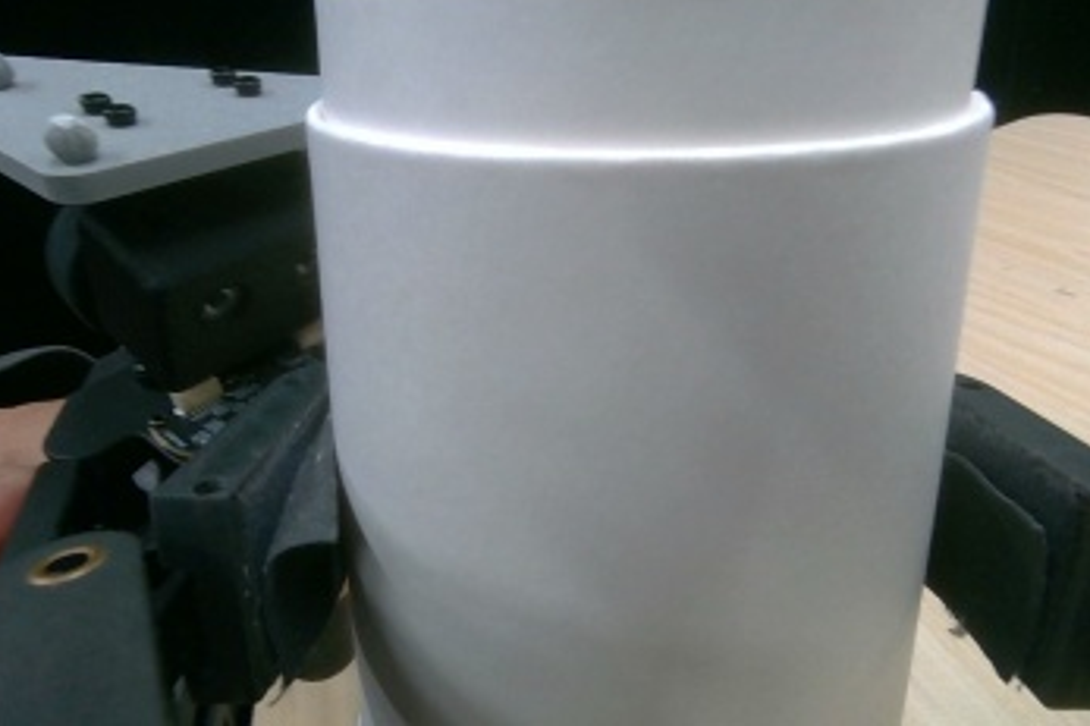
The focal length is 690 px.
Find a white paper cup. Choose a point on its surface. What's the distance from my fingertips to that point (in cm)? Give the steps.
Where the fingertips would meet: at (608, 388), depth ≈ 11.2 cm
White paper cup: at (642, 278), depth ≈ 4.7 cm
Ahead = object depth − fingertip depth = 4.7 − 11.2 = -6.5 cm
Right of the fingertips ≈ -0.3 cm
Down from the fingertips ≈ -1.1 cm
Straight-line distance = √(ahead² + right² + down²) = √((-6.5)² + (-0.3)² + (-1.1)²) = 6.6 cm
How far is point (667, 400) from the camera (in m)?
0.049
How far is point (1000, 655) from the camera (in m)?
0.074
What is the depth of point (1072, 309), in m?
0.316
